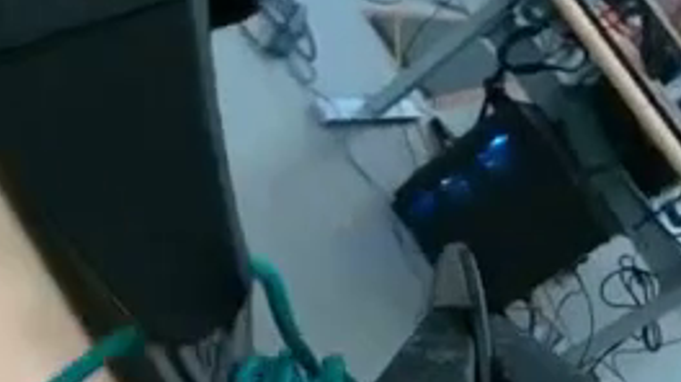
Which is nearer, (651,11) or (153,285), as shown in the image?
(153,285)

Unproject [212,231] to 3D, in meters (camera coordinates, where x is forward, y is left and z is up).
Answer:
(0.103, 0.015, -0.005)

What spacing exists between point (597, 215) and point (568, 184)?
0.112 metres

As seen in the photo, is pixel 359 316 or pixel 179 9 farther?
pixel 359 316

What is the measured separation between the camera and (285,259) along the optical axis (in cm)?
187.5

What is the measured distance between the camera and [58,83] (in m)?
0.098

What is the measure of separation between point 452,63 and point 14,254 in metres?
2.618

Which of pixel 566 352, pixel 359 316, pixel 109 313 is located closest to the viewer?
pixel 109 313

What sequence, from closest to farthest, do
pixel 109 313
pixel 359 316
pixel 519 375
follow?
pixel 519 375 → pixel 109 313 → pixel 359 316

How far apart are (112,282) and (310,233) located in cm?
191.9

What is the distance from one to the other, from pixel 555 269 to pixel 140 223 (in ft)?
7.423

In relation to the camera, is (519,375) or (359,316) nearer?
(519,375)

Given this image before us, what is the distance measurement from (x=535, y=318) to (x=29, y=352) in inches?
94.09

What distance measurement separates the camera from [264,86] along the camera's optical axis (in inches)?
90.07

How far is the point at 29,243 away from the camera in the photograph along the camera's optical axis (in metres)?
0.311

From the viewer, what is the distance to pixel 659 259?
2.281 metres

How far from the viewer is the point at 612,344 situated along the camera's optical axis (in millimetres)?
2430

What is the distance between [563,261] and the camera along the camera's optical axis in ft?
7.374

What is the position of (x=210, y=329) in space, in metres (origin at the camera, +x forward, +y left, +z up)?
(0.104, 0.016, -0.017)

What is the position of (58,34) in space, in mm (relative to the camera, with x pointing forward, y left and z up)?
(98, 32, 18)

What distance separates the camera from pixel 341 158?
7.780ft

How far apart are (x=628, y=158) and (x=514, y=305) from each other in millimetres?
541

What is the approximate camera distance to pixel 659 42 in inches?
86.36
